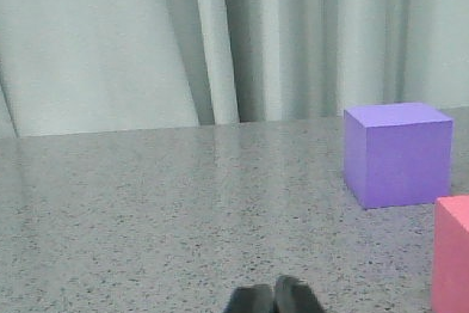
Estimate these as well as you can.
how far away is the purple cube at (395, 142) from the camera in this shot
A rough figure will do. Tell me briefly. The camera sees the purple cube at (395, 142) at a depth of 0.40 m.
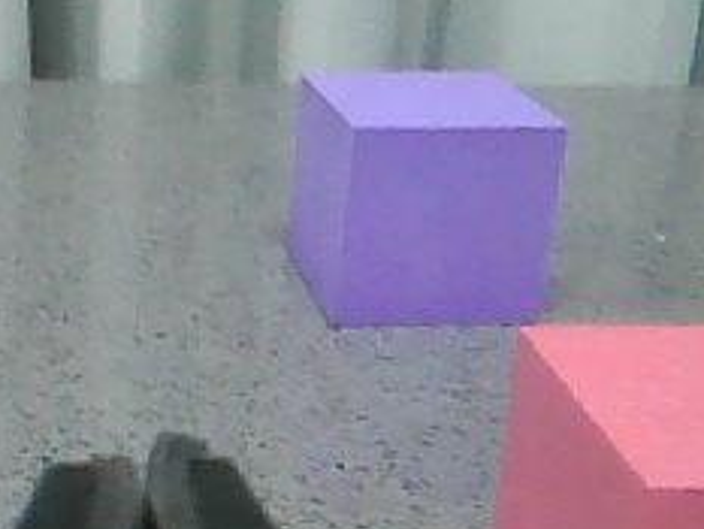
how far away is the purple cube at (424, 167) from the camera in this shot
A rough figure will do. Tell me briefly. The camera sees the purple cube at (424, 167) at a depth of 0.40 m.
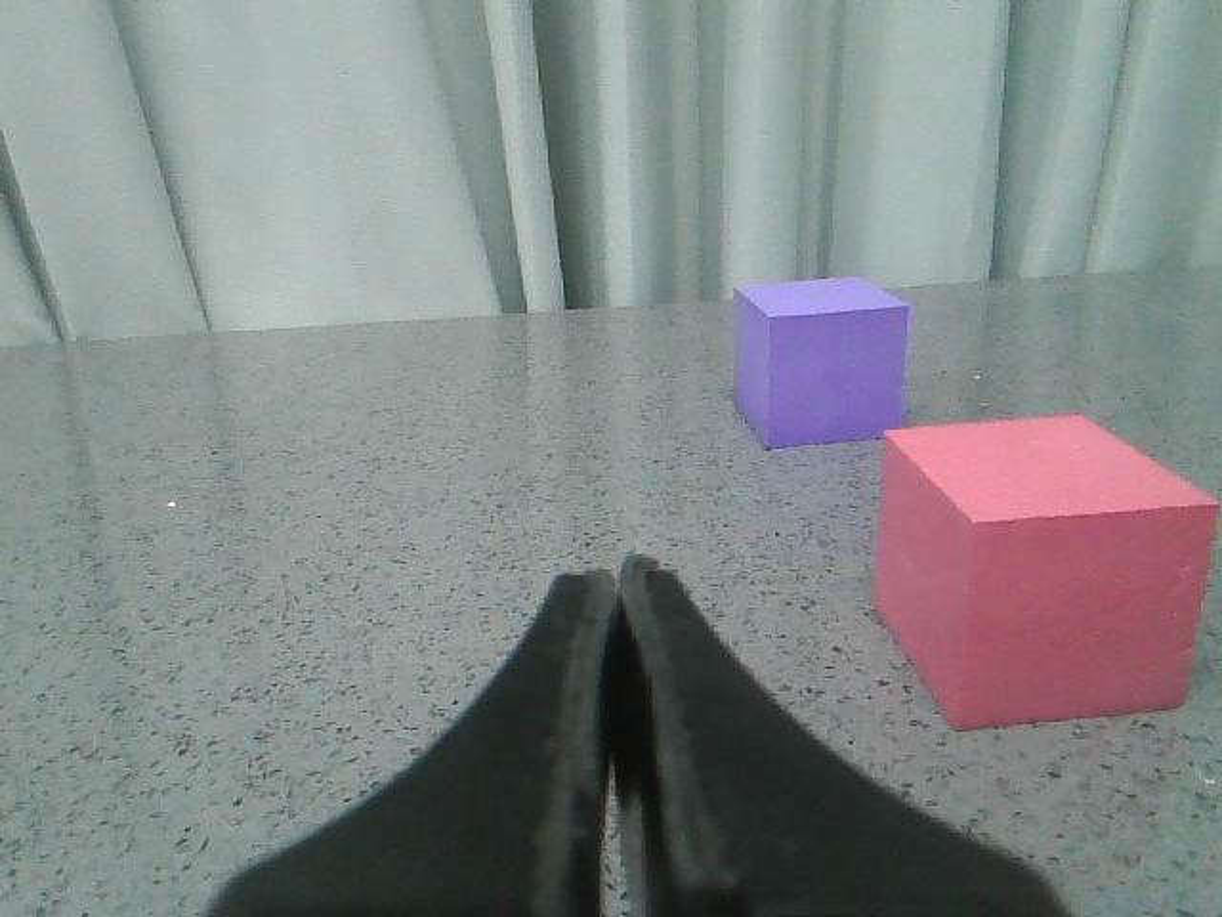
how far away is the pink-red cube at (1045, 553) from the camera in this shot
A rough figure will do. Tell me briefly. The camera sees the pink-red cube at (1045, 553) at a depth of 0.22 m.
